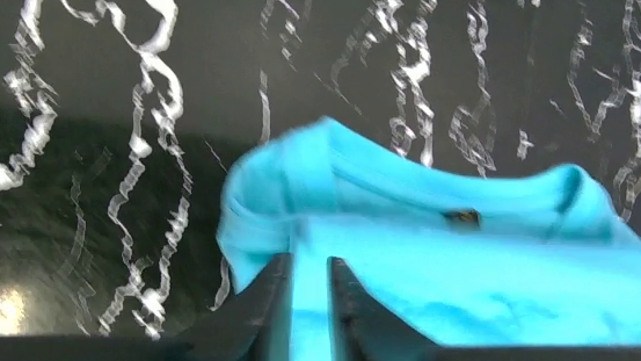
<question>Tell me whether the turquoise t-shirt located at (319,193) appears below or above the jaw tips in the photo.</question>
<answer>above</answer>
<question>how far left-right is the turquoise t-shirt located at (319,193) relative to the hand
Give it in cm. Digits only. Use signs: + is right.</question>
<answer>+0.4</answer>
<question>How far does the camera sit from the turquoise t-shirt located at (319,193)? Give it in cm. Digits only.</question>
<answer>21.4</answer>
